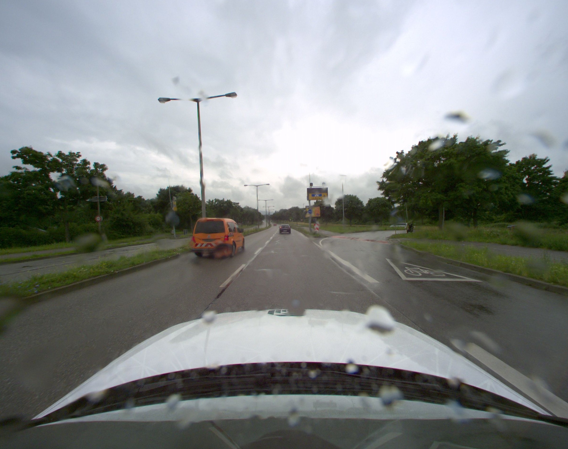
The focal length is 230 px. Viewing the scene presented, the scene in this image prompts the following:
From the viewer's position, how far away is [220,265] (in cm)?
894

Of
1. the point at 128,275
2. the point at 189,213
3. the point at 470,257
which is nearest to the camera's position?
the point at 128,275

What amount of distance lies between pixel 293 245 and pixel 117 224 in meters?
35.8

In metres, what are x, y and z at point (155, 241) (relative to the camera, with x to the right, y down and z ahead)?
(-14.14, 1.82, 25.25)

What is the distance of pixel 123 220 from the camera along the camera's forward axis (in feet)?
124

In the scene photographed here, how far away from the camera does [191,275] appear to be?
689cm

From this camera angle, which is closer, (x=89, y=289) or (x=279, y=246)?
(x=89, y=289)

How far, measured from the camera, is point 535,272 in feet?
19.5

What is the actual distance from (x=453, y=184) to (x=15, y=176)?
51.0m

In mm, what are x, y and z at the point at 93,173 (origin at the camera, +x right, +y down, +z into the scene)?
(-23364, -6166, 28019)

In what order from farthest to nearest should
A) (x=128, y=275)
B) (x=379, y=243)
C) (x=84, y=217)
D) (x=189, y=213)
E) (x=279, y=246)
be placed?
(x=84, y=217) > (x=189, y=213) > (x=379, y=243) > (x=279, y=246) > (x=128, y=275)

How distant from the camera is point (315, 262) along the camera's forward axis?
8.86 metres

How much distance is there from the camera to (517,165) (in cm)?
3850

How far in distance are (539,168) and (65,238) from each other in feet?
221

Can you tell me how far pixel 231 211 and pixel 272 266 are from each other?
67775 millimetres

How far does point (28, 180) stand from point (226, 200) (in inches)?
1953

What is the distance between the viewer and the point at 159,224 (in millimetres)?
49473

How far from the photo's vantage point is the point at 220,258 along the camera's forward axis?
9.11m

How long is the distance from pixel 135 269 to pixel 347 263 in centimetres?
736

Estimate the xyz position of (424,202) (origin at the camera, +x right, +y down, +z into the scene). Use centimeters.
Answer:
(1608, -251, 2644)

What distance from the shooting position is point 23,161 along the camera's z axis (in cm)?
2624

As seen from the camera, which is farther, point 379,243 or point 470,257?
point 379,243

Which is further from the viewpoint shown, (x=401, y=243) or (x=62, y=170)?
(x=62, y=170)
